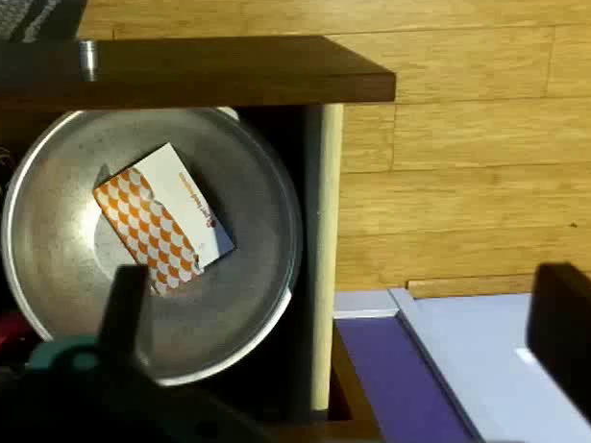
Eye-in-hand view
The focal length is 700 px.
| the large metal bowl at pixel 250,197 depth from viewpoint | 0.55 m |
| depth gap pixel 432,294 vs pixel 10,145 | 1.03 m |
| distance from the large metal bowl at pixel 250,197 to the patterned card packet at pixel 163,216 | 0.07 m |
